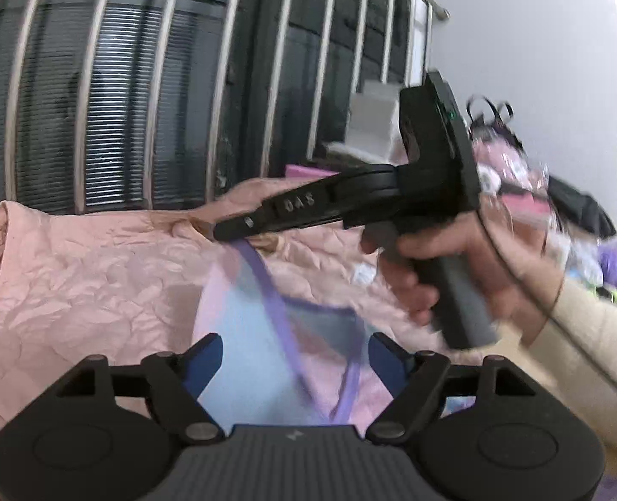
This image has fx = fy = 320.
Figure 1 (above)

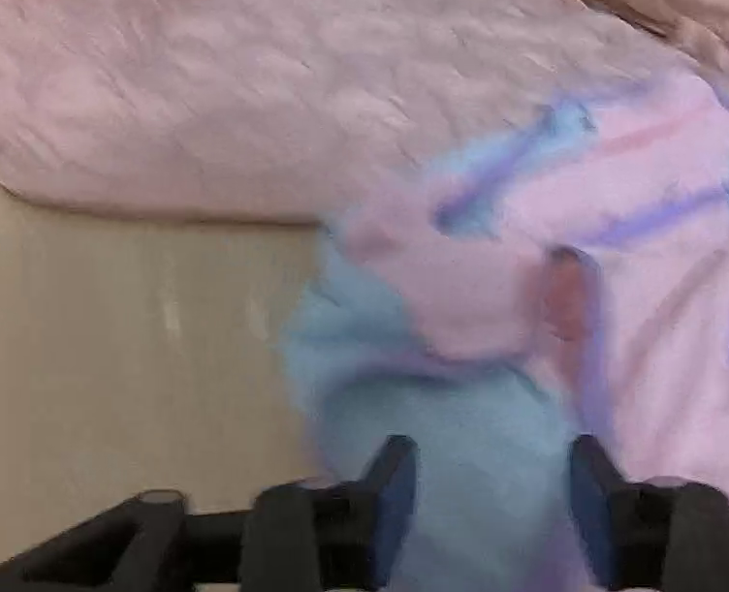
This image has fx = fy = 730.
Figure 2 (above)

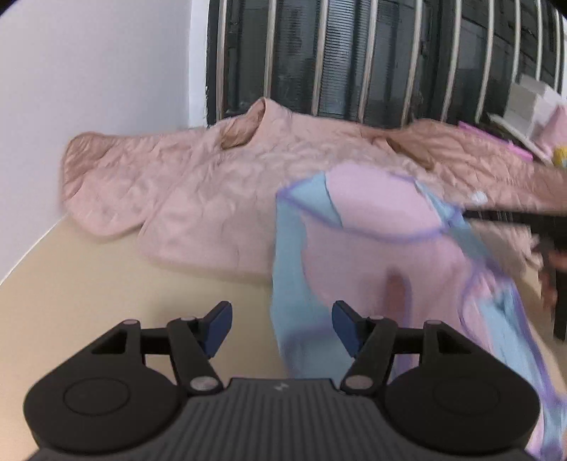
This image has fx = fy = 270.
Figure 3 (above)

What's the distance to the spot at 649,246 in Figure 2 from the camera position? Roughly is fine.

about 295 mm

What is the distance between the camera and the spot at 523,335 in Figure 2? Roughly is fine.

about 249 mm

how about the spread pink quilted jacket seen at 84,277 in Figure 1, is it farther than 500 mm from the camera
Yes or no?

no

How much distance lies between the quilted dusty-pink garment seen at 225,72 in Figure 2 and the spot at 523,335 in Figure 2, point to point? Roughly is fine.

about 261 mm

